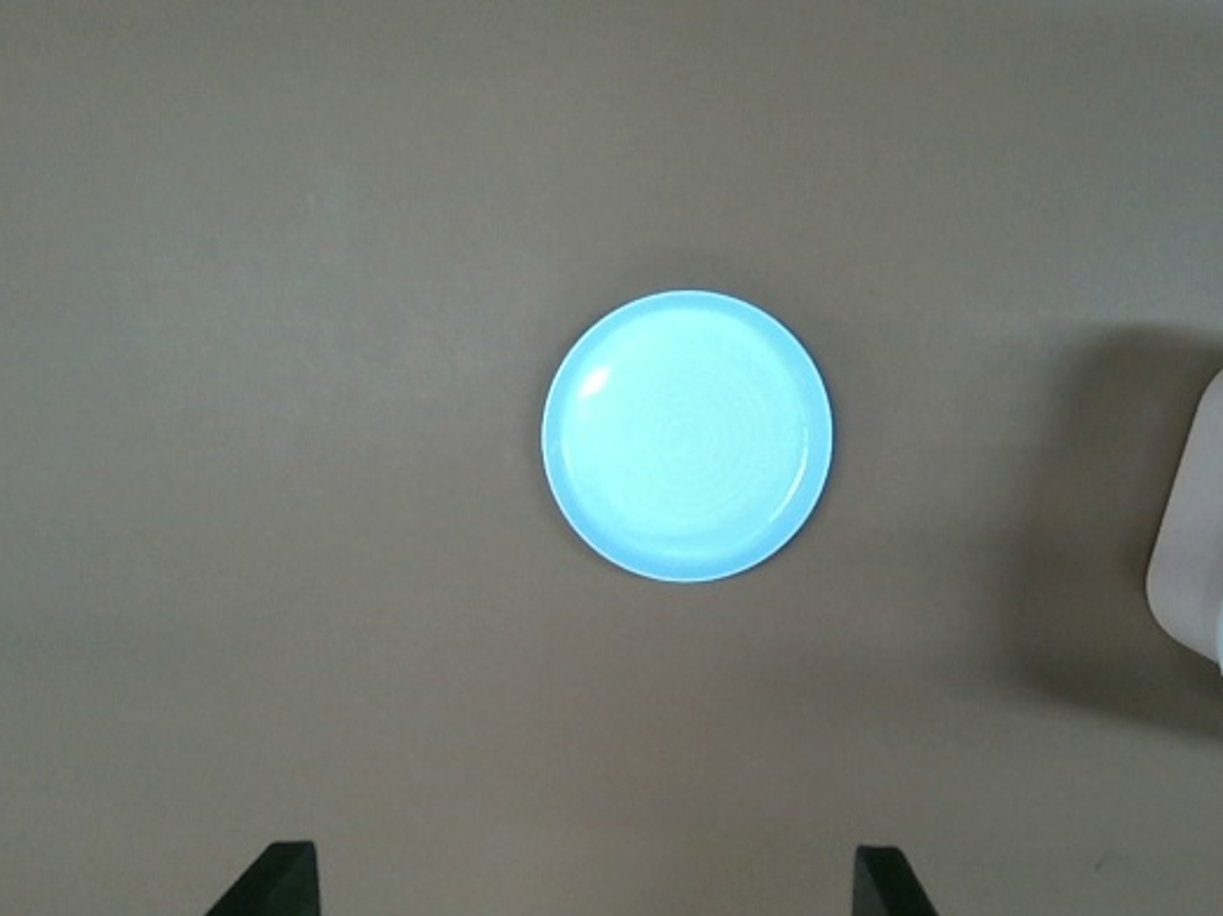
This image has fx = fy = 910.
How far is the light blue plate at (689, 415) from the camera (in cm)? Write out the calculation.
True size ~ 18.5 cm
Opposite edges: (686, 291), (686, 579)
Apparent size = 579 - 291 = 288 px
Depth = focal length * true size / apparent size = 910 * 18.5 / 288 = 58.5 cm
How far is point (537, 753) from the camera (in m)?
0.638
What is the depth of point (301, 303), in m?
0.600
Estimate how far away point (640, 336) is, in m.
0.583
